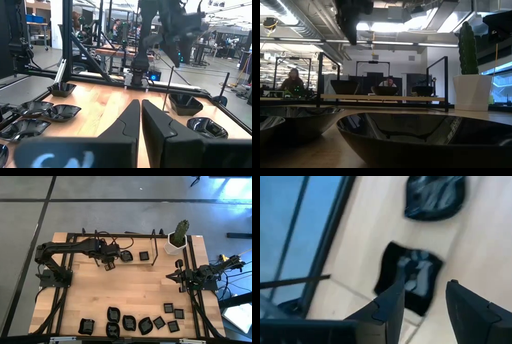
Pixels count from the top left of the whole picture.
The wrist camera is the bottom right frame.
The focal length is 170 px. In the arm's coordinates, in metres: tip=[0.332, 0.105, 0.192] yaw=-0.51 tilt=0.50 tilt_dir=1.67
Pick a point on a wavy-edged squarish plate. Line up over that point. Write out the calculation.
Wavy-edged squarish plate: pixel (412, 274)
Spot straight below the gripper: (445, 275)
Error right in the image ≈ -0.051 m
Error up in the image ≈ 0.003 m
Image right, in the arm's axes = (cos(yaw), sin(yaw)) = (cos(-0.51), sin(-0.51)) = (0.873, -0.488)
Image up, in the arm's axes = (-sin(yaw), cos(yaw)) = (0.488, 0.873)
Move = error right × image right + error up × image up = -0.051 × (0.873, -0.488) + 0.003 × (0.488, 0.873) = (-0.043, 0.028) m
Target = tip + move = (0.332, 0.105) + (-0.043, 0.028) = (0.289, 0.133) m
Length of the move = √((-0.043)² + 0.028²) = 0.051 m
Lined up before the move (within 0.02 m)? 0.051 ≥ 0.02, so no
